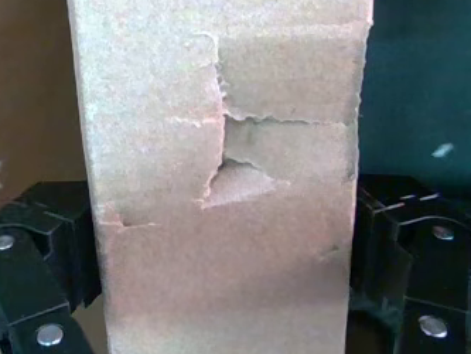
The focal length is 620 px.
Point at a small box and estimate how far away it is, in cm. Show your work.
Location: (227, 142)
Opposite edges: (84, 145), (357, 118)
Apparent size = √((357 - 84)² + (145 - 118)²) = 274 px
Real size ≈ 5.5 cm
Depth = focal length · real size / apparent size = 620 · 5.5 / 274 = 12.4 cm
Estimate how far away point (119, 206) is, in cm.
13.1
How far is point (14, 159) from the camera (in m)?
0.22
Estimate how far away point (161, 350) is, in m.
0.14
